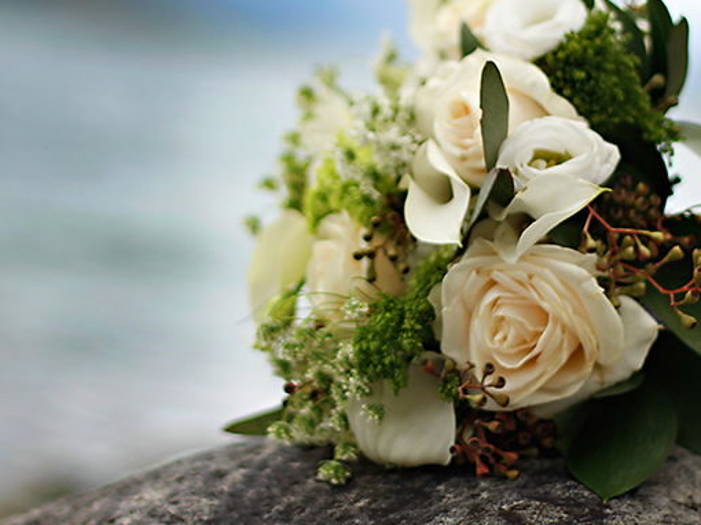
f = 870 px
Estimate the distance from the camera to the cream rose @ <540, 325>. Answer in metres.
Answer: Approximately 0.311 m
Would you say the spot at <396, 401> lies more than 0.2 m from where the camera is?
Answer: Yes
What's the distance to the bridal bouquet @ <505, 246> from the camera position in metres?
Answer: Approximately 0.319 m
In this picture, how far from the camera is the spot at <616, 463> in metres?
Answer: Approximately 0.318 m
